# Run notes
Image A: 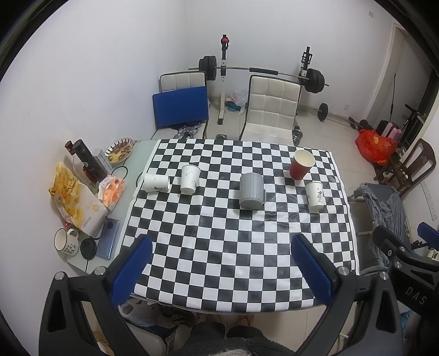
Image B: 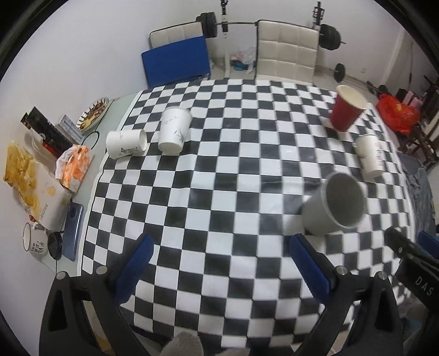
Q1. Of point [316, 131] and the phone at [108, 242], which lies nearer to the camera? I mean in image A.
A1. The phone at [108, 242].

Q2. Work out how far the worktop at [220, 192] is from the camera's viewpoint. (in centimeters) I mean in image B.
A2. ~33.5 cm.

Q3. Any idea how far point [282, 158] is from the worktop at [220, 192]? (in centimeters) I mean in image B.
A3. ~15.5 cm.

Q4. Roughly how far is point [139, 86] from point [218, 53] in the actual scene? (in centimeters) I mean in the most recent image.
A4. ~152.8 cm.

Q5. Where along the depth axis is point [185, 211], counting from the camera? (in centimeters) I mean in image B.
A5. ~32.8 cm.

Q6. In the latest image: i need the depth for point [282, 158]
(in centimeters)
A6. ~35.0 cm.

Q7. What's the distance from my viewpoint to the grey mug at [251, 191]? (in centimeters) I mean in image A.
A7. ~56.4 cm.

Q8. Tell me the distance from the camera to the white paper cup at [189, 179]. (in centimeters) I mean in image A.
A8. ~61.4 cm.

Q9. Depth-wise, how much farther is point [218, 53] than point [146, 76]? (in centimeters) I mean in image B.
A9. ~83.1 cm.

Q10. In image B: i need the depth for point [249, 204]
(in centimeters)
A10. ~32.0 cm.

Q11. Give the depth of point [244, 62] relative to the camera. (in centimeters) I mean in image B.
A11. ~173.8 cm.

